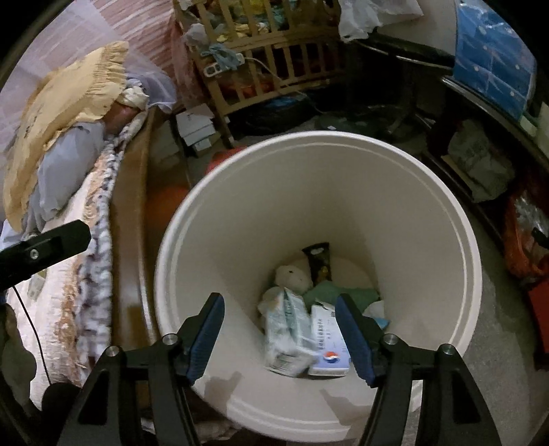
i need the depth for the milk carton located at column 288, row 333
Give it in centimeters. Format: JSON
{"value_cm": 22.3}
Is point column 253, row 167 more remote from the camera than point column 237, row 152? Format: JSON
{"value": false}
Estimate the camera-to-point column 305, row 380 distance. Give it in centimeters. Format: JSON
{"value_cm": 19.0}
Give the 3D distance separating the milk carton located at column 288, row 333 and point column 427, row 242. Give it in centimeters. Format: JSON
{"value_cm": 17.7}
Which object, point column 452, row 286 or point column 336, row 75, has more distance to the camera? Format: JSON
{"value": "point column 336, row 75"}
